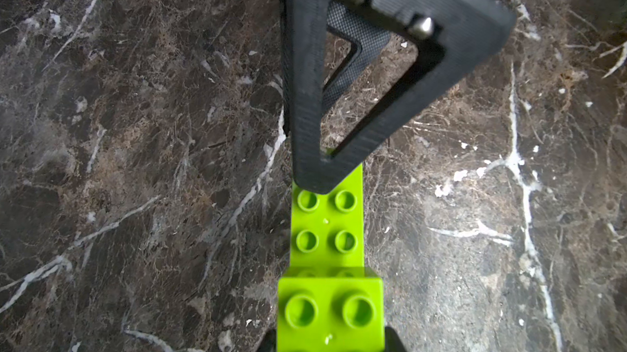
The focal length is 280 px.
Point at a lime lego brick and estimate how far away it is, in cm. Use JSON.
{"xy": [329, 318], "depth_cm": 8.0}
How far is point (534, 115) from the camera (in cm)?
26.6
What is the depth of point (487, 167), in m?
0.25
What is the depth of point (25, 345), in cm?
22.4
